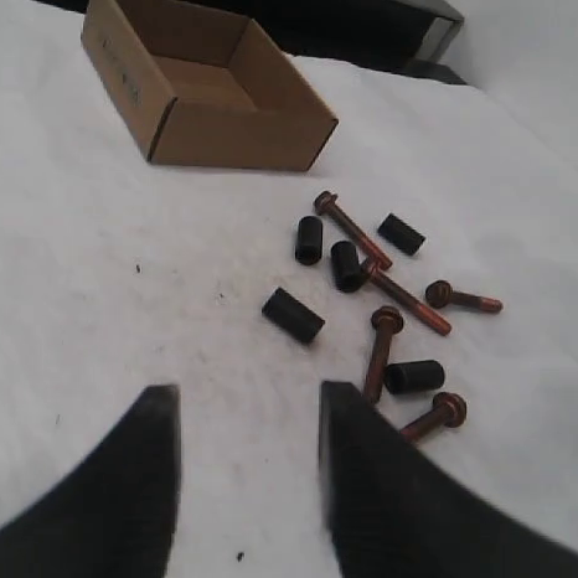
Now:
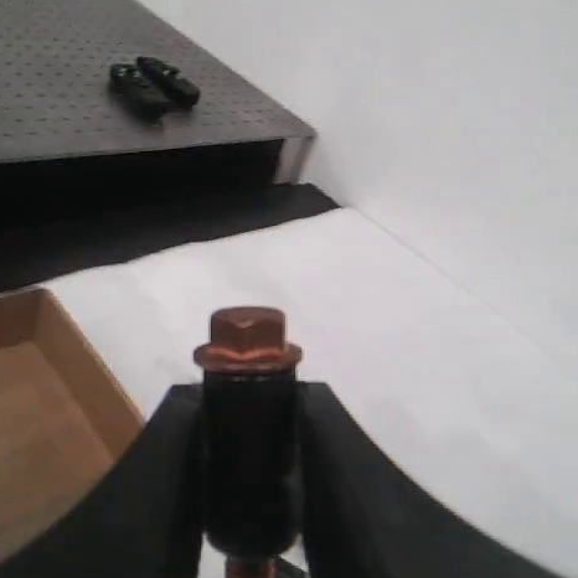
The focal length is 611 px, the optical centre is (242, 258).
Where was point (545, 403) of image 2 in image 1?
out of view
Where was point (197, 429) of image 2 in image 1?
on the gripper
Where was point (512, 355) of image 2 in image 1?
out of view
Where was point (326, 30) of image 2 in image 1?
out of view
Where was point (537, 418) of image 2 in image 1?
out of view
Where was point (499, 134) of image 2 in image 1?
out of view
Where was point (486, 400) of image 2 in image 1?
out of view
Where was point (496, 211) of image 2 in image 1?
out of view
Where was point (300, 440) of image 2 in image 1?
on the gripper
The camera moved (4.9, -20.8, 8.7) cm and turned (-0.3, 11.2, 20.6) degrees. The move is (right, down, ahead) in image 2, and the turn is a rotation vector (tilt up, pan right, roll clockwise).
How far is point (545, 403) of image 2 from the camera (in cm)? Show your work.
Match in image 1: out of view, so can't triangulate
Depth by eye ≈ 58.2 cm
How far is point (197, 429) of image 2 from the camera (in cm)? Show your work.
Match in image 1: it moves with the camera, so can't triangulate
Depth by eye ≈ 10.2 cm
